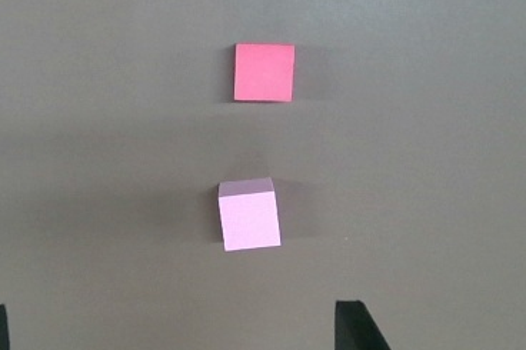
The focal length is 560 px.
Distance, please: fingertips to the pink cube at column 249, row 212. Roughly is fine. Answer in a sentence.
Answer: That's about 43 cm.
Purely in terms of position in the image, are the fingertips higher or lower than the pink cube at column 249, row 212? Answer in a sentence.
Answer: In the image, the fingertips appear lower than the pink cube at column 249, row 212.
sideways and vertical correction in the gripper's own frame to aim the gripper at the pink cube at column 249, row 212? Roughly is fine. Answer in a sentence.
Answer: You'd move 6 cm to the right and 10 cm down.
